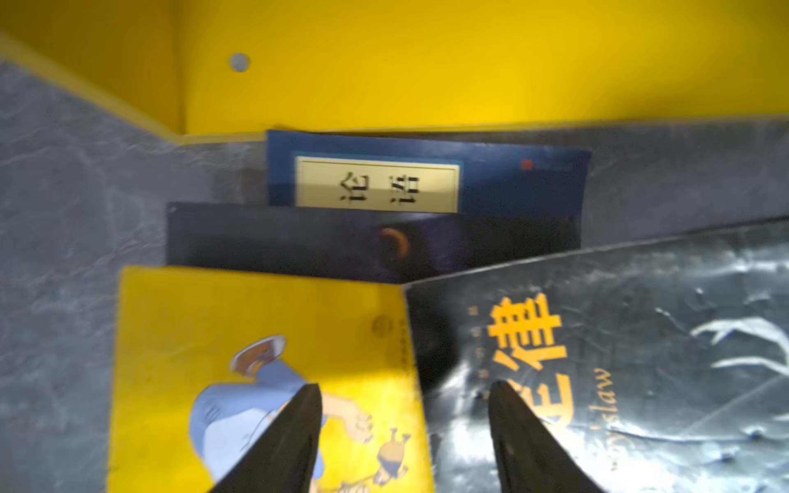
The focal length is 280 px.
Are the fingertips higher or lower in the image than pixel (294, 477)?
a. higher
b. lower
a
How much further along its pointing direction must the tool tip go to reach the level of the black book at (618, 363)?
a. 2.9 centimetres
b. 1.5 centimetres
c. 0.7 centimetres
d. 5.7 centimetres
a
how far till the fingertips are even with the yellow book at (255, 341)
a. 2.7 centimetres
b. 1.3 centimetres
a
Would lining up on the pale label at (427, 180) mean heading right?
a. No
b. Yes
b
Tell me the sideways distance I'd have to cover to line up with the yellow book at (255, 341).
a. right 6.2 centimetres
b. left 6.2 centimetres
b
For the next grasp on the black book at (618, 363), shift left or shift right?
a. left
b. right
b
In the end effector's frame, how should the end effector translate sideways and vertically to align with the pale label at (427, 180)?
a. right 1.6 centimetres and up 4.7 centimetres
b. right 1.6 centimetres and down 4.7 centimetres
a
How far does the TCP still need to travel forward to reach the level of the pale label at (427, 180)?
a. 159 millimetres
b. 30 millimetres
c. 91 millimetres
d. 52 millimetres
c
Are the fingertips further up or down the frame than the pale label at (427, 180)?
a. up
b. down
b
